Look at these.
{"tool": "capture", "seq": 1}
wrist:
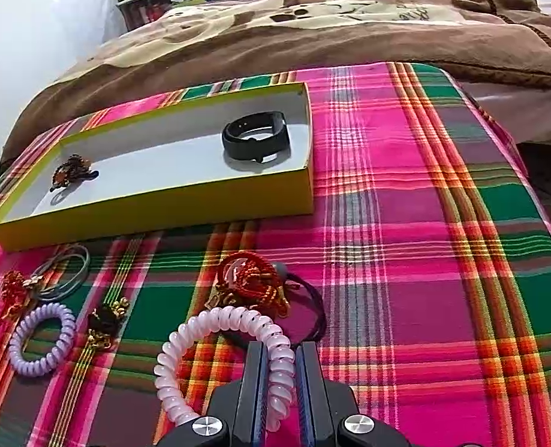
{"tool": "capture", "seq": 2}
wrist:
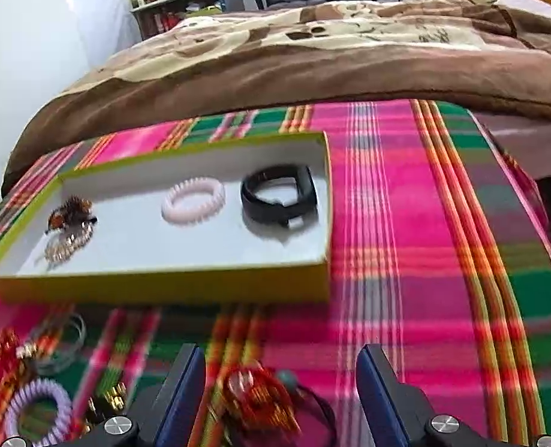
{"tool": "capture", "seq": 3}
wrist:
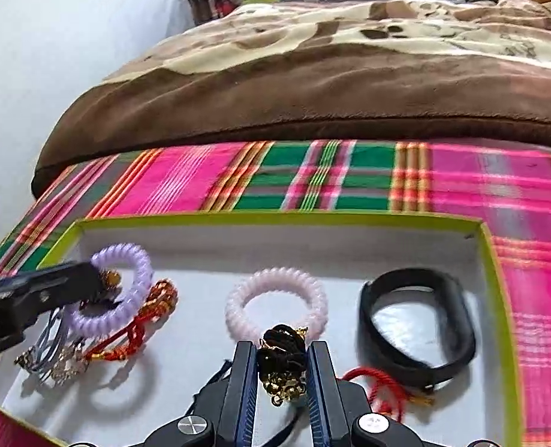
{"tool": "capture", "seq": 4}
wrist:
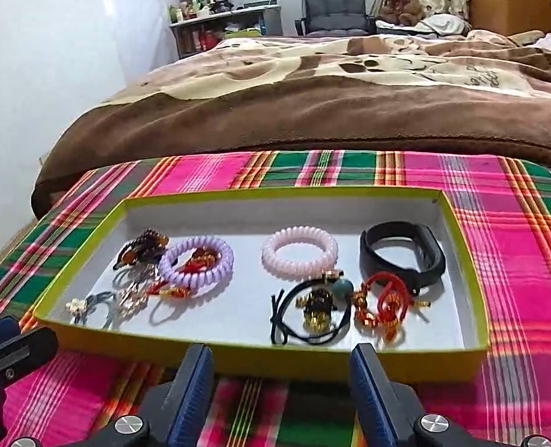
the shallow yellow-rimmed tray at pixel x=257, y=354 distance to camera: 0.17 meters
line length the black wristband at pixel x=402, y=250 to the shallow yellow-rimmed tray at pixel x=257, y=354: 0.14 meters
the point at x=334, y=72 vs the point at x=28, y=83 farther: The point at x=28, y=83
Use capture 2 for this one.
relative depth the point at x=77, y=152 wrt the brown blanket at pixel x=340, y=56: -0.32 meters
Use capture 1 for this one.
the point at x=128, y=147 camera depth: 0.36 meters
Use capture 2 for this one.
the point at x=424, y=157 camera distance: 0.30 meters
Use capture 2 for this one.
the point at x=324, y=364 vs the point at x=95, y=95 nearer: The point at x=324, y=364
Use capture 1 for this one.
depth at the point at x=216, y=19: 1.05 meters
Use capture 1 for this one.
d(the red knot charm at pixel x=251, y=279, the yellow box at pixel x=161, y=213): 0.10 meters
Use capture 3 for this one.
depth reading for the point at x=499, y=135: 0.50 meters
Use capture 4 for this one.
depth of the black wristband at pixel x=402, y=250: 0.26 meters
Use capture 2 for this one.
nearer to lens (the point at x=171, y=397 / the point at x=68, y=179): The point at x=171, y=397
